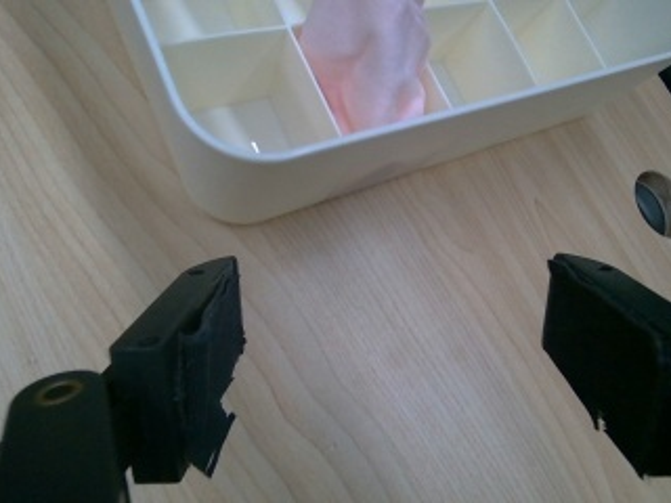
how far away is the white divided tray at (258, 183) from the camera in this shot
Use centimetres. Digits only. 15.6
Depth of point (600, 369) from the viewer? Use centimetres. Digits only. 7.8
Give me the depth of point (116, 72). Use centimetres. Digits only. 21.1
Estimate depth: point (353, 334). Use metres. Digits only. 0.209
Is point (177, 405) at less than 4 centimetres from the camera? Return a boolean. False
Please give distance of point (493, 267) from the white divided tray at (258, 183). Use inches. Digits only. 5.7
